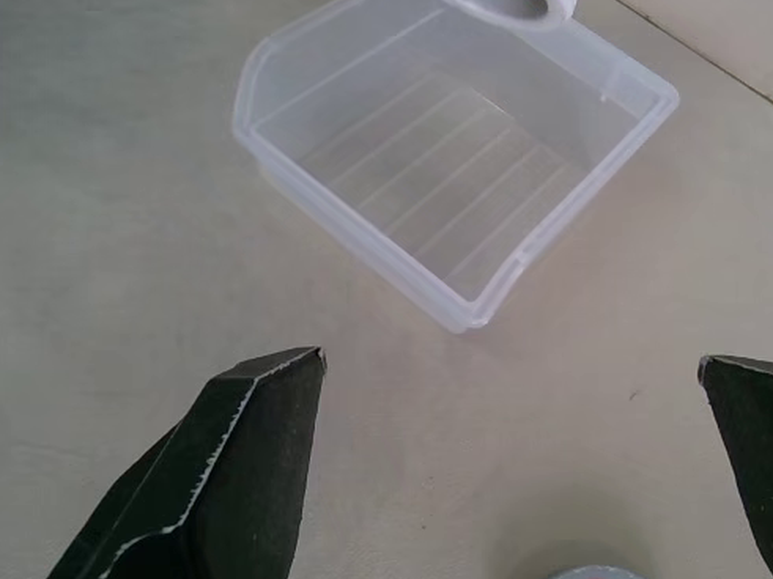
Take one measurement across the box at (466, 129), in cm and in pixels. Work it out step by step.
True span: about 11.3 cm
Endpoints: (326, 7), (568, 219)
Span in pixels = sqrt((568 - 326)^2 + (219 - 7)^2) = 322 px
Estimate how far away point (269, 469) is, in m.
0.08
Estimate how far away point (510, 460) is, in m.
0.20
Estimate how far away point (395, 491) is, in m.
0.19
